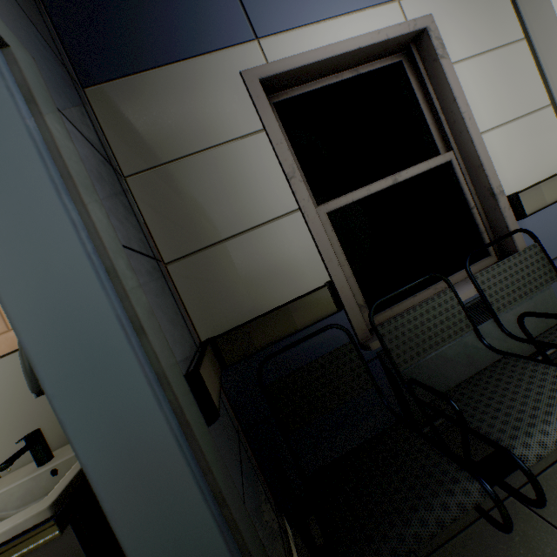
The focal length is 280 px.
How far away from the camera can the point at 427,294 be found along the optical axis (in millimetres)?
1880

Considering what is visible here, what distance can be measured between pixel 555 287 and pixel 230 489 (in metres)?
2.43

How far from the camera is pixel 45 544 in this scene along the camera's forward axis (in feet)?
2.76

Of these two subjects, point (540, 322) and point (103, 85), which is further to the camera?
point (540, 322)

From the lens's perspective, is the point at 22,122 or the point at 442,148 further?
the point at 442,148

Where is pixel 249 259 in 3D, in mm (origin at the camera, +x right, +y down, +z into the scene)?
(-164, -105, 1569)

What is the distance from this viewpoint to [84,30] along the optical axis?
1.46 meters

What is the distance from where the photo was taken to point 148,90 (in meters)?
1.50

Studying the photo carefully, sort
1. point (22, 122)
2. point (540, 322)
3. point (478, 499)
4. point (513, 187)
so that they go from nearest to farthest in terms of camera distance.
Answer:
point (22, 122), point (478, 499), point (540, 322), point (513, 187)

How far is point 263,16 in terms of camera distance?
1.64 m

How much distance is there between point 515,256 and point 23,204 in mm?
2229

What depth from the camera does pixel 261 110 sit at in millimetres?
1590

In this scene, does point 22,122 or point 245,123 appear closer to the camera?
point 22,122

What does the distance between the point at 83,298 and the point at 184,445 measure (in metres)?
0.42

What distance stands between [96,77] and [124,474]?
182 cm

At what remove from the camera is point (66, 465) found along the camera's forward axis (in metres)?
1.16

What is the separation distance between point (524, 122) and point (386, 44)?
3.64ft

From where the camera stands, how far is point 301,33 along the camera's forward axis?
5.49 ft

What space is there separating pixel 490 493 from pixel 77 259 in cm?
134

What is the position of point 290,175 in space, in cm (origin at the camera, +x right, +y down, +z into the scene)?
(7, -59, 161)

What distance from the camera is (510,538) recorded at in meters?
1.10

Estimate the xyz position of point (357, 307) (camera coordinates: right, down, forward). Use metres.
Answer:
(0.47, 0.17, 1.65)

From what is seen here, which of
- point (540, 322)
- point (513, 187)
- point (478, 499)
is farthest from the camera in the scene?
point (513, 187)
